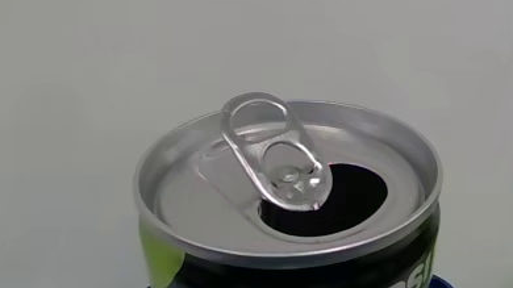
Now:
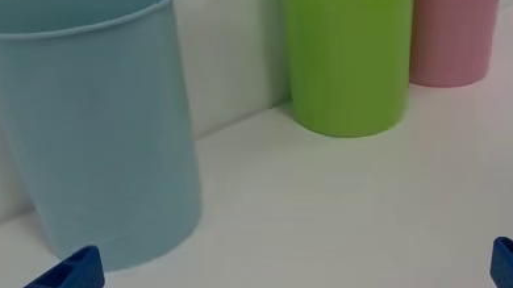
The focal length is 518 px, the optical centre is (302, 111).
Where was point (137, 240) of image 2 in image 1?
out of view
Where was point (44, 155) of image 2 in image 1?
out of view
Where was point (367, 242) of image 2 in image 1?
out of view
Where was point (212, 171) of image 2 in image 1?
out of view
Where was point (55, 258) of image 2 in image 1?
out of view
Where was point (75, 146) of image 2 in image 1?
out of view
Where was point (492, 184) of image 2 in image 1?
out of view
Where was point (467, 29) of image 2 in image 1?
out of view
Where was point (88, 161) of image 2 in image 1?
out of view
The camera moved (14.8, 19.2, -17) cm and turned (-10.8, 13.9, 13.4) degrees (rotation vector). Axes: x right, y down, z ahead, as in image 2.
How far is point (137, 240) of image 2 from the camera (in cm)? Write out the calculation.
Same point in image 1: out of view, so can't triangulate
Depth by eye ≈ 44.4 cm
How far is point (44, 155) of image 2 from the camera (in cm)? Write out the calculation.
Same point in image 1: out of view, so can't triangulate
Depth by eye ≈ 39.4 cm
